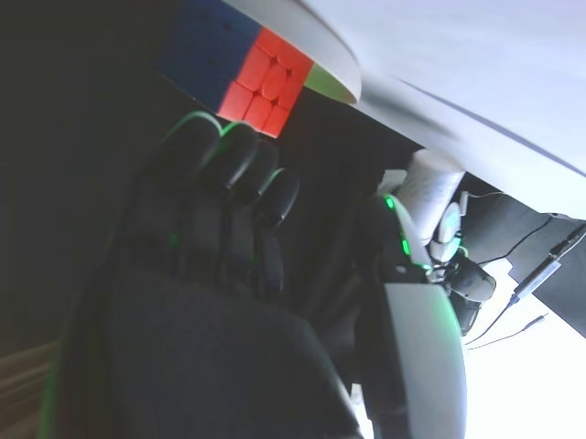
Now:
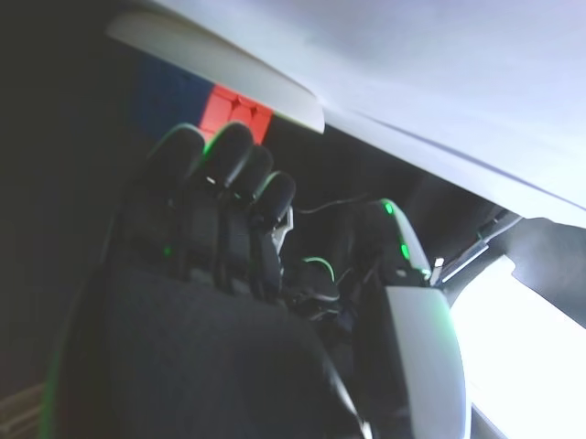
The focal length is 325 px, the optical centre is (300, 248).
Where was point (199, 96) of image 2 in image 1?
[238, 49]
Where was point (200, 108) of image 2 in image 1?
[237, 63]
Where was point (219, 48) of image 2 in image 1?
out of view
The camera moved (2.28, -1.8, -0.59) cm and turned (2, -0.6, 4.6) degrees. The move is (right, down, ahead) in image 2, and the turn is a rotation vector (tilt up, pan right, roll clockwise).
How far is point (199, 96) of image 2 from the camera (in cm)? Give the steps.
Same point in image 1: (238, 49)
Lens distortion: too large to triangulate
Depth by eye ≈ 23.4 cm
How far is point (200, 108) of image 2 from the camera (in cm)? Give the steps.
Same point in image 1: (237, 63)
Lens distortion: too large to triangulate
Depth by eye ≈ 23.4 cm
